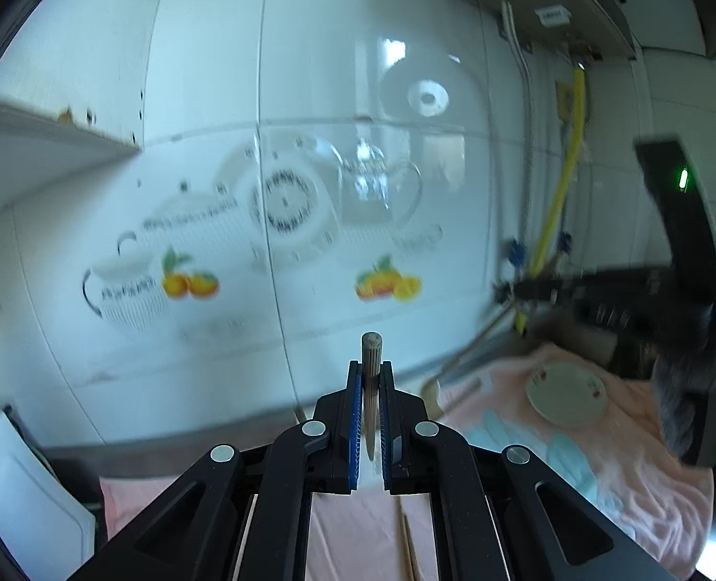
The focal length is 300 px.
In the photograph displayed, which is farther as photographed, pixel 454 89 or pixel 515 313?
pixel 515 313

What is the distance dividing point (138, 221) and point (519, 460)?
1.109 ft

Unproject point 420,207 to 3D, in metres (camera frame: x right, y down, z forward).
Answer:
(0.080, -0.108, 0.366)

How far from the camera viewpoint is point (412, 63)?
28.9 cm

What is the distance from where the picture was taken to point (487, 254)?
0.448 m

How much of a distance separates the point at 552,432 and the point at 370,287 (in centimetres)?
42.8

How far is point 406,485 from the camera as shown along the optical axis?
62 millimetres

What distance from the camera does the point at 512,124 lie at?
0.380 m

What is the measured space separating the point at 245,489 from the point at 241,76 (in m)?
0.330

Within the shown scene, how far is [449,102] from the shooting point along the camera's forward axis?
328 mm

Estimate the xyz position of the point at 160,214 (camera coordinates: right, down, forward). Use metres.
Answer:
(-0.200, -0.077, 0.244)

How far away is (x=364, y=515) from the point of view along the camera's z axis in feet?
1.064

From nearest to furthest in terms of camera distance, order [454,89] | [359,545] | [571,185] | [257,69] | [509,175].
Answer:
1. [257,69]
2. [359,545]
3. [454,89]
4. [509,175]
5. [571,185]

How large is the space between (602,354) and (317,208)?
26.82 inches

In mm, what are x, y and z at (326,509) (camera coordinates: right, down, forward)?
(-48, 309, 334)

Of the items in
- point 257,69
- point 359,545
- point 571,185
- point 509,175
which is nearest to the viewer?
point 257,69

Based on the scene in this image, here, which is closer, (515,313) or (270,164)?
(270,164)

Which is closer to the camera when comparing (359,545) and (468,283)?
(359,545)

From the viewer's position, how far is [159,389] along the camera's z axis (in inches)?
11.79

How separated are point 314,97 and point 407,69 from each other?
130 mm

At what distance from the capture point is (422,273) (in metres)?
0.405

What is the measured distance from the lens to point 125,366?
270 millimetres

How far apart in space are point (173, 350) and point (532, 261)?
0.598 meters
